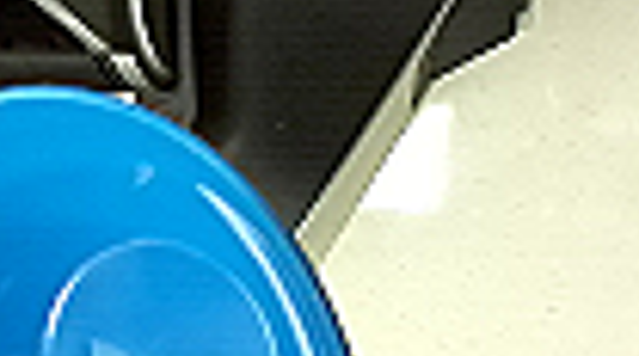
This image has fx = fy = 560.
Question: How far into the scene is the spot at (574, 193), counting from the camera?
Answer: I'd estimate 0.689m.

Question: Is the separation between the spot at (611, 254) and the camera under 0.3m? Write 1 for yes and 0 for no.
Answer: 0

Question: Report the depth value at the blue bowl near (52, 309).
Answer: Estimated at 0.193m.

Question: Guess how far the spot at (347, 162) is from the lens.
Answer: Estimated at 0.399m.

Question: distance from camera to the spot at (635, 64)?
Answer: It's 0.653m away.

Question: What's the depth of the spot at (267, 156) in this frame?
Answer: 0.403m.

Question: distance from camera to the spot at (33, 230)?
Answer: It's roughly 0.179m from the lens.

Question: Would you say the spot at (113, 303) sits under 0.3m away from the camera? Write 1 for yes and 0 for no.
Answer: 1

